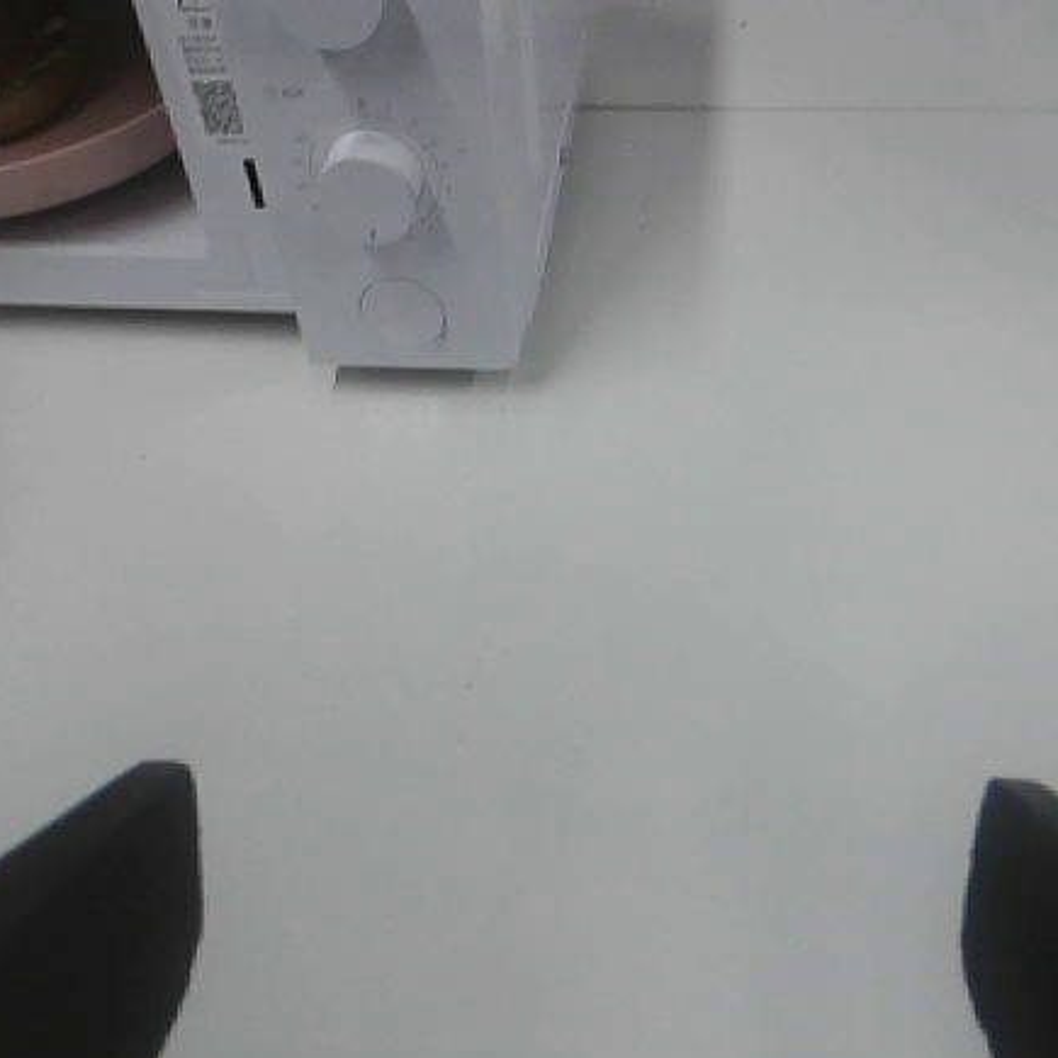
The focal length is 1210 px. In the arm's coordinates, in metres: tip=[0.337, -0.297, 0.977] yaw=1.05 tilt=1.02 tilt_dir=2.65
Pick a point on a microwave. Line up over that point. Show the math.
Microwave: pixel (341, 164)
Going straight down, the gripper lands: below the picture
Gap right in the picture ~ -0.090 m
Gap up in the picture ~ 0.320 m
Picture right, in the arm's axes = (cos(yaw), sin(yaw)) = (cos(1.05), sin(1.05)) = (0.498, 0.867)
Picture up, in the arm's axes = (-sin(yaw), cos(yaw)) = (-0.867, 0.498)
Move = gap right * picture right + gap up * picture up = -0.090 * (0.498, 0.867) + 0.320 * (-0.867, 0.498) = (-0.322, 0.081) m
New position = tip + move = (0.337, -0.297) + (-0.322, 0.081) = (0.015, -0.216) m
Distance to move = sqrt((-0.322)**2 + 0.081**2) = 0.332 m
Already lined up (within 0.02 m)? 0.332 >= 0.02, so no
